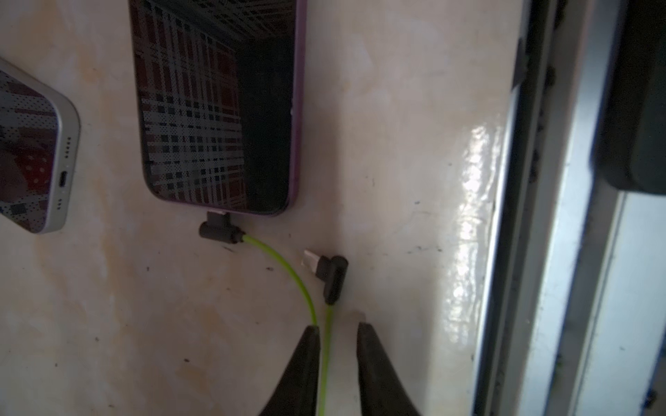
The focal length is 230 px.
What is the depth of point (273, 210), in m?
0.10
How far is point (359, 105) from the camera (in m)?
0.09
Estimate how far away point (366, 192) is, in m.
0.09
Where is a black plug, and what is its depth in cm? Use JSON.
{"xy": [218, 230], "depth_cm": 10.3}
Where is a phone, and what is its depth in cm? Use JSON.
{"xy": [218, 54], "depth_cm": 9.1}
